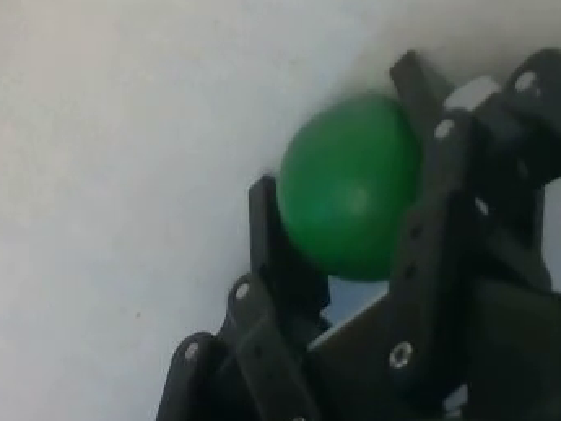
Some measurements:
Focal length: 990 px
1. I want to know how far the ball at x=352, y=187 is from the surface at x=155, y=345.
roughly 113 mm
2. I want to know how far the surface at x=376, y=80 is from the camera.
roughly 254 mm
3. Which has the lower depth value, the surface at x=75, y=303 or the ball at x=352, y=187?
the ball at x=352, y=187
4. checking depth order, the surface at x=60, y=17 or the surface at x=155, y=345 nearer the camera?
the surface at x=60, y=17
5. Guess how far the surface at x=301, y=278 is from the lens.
roughly 259 mm
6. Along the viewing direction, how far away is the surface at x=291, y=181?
roughly 248 mm
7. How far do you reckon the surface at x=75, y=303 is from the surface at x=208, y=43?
roughly 103 mm
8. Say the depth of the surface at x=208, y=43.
roughly 249 mm
